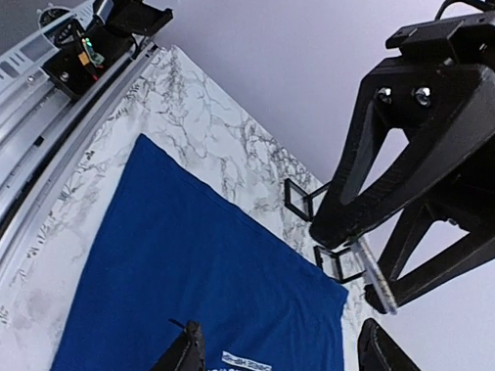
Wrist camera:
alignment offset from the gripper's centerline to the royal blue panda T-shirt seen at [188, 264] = Left: 4.1 inches, down: 6.9 inches.
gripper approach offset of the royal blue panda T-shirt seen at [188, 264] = 9.0 inches.
